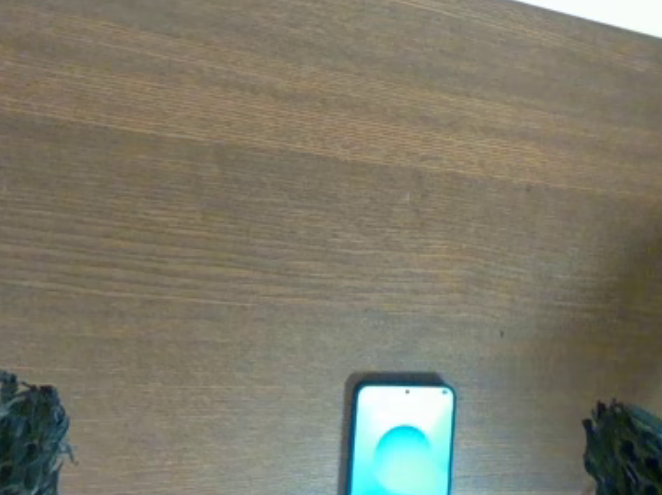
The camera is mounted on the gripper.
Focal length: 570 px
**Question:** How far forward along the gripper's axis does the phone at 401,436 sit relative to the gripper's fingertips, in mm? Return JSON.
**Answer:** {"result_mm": 219}

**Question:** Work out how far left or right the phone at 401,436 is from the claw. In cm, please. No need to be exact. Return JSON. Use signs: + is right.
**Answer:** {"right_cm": 4}

